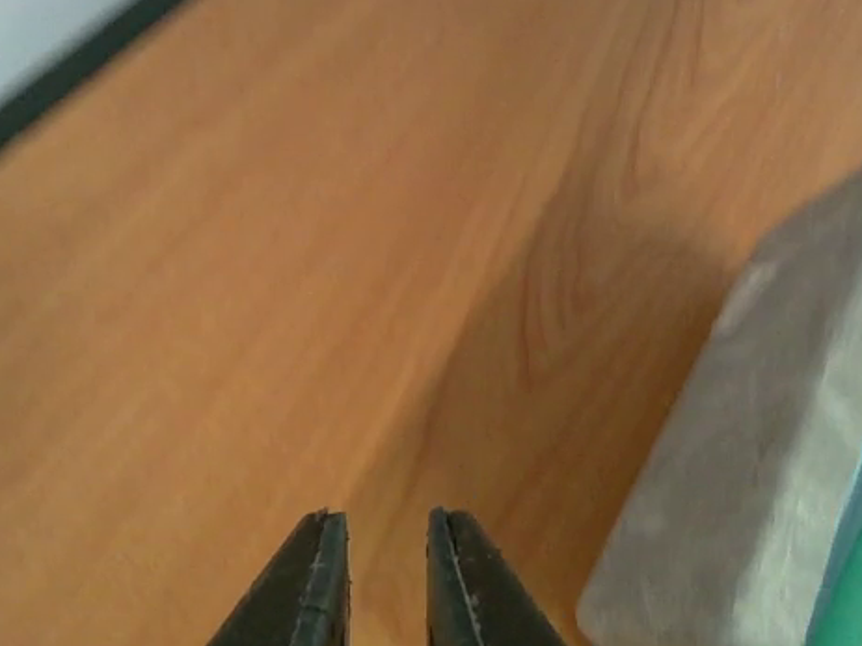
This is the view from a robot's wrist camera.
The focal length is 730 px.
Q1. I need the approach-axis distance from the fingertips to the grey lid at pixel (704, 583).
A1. 1.7 inches

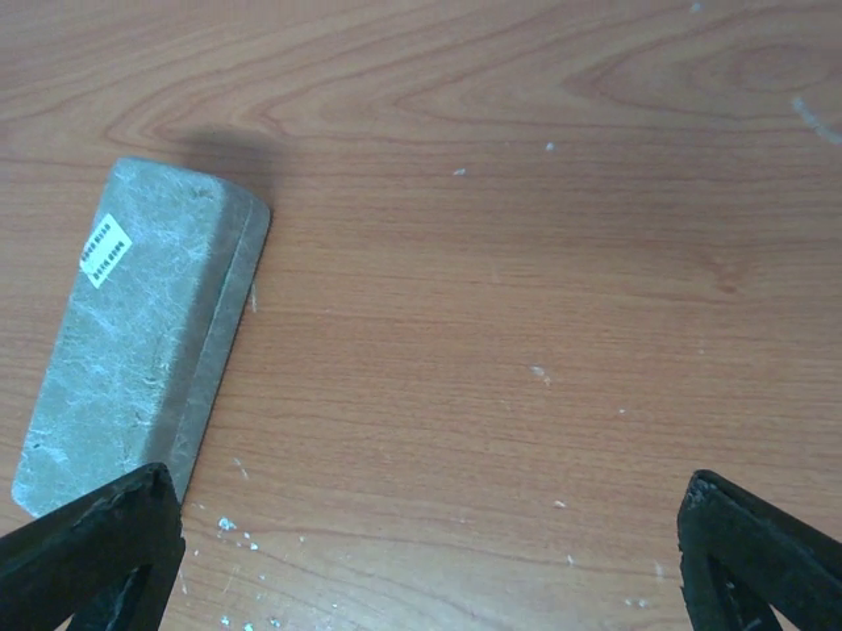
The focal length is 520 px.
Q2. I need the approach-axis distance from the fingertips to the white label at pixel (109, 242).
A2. 5.2 inches

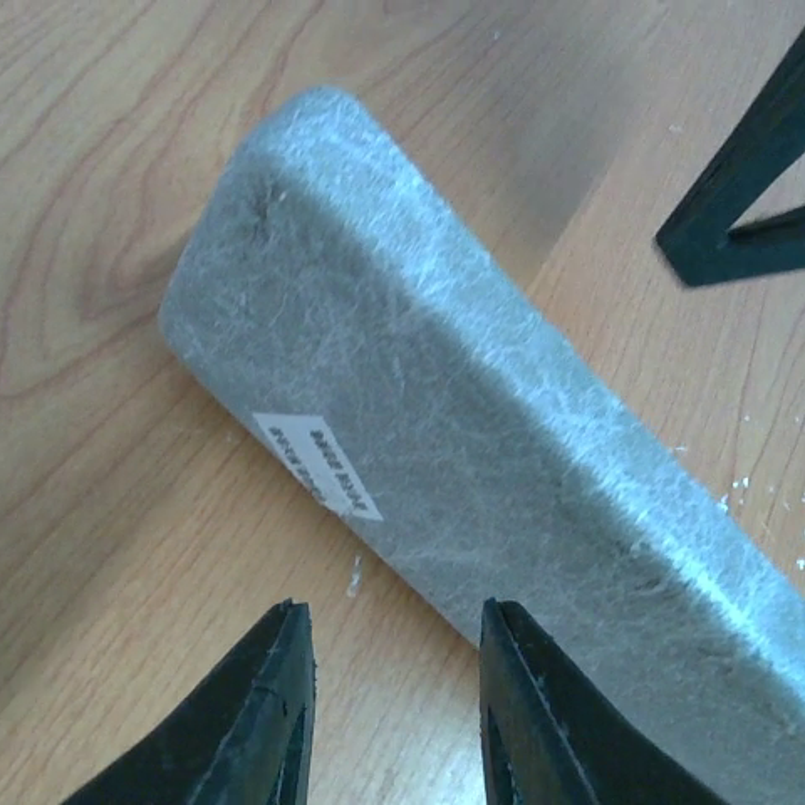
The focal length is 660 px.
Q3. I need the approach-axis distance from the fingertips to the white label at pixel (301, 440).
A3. 1.4 inches

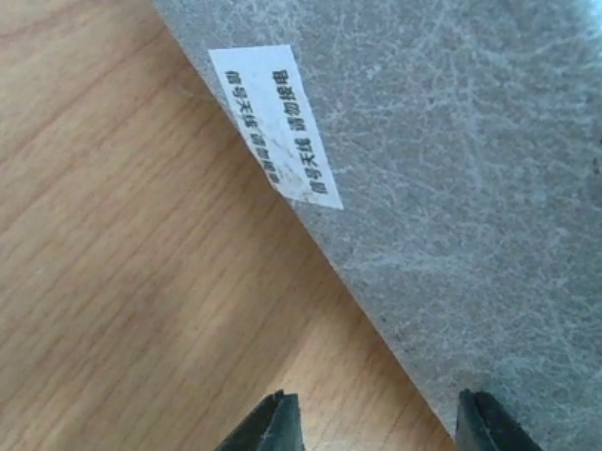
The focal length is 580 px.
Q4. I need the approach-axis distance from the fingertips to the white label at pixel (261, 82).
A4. 0.6 inches

